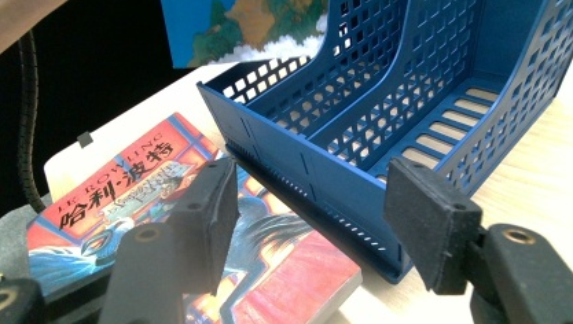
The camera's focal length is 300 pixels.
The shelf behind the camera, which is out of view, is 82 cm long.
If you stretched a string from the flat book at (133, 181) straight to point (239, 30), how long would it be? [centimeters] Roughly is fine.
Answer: roughly 18 cm
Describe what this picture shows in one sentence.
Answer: Dark gripper fingers are over a light tabletop with a blue perforated plastic rack, a colourful Harry Potter book with Chinese lettering on its cover, and part of another illustrated item at the top.
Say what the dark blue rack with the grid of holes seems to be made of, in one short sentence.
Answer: It seems to be made of plastic.
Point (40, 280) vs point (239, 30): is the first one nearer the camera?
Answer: Yes.
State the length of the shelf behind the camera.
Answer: 82 cm
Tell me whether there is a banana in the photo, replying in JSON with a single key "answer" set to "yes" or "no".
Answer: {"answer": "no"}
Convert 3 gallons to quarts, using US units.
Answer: 12 quarts
